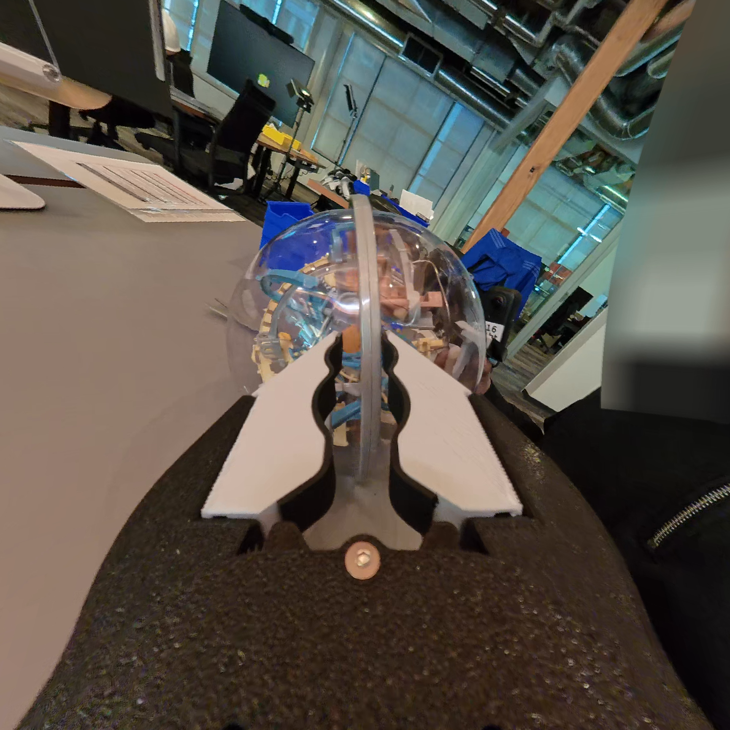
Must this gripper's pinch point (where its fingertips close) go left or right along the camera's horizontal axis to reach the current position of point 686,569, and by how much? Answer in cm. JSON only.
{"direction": "right", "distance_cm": 22.3}

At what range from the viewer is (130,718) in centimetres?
3.7

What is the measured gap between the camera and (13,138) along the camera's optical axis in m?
0.45

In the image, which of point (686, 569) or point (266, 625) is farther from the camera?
point (686, 569)

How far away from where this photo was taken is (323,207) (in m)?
1.85

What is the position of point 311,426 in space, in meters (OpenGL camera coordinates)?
(-0.014, -0.017, -0.084)

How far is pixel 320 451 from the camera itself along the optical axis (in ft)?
0.25

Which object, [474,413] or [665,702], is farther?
[474,413]

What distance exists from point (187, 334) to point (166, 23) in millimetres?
3007

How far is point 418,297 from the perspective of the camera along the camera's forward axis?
0.17m

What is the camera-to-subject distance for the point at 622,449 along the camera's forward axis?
29.1 cm

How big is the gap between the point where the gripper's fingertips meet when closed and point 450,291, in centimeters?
6.0

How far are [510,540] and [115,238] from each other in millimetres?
503

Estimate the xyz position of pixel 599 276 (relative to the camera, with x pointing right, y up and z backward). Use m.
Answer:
(3.176, 1.193, -4.150)

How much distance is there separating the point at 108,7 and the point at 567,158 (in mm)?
6467

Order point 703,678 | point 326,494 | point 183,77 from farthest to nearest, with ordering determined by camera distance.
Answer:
point 183,77, point 703,678, point 326,494

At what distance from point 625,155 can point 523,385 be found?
2745mm

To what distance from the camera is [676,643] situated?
0.20 meters

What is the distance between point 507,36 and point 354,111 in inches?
78.89

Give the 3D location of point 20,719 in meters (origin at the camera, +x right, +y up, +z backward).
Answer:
(-0.125, -0.128, -0.111)

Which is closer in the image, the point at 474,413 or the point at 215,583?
the point at 215,583

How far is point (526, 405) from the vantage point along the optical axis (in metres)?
2.97

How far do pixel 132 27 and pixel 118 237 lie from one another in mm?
220

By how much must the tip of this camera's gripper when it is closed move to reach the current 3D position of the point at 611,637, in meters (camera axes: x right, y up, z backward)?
(0.037, -0.056, 0.106)

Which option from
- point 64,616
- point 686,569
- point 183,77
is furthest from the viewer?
point 183,77

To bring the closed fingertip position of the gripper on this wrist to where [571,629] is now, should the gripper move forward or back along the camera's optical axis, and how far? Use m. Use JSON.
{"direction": "back", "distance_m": 0.108}

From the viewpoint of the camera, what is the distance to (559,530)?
0.06 metres
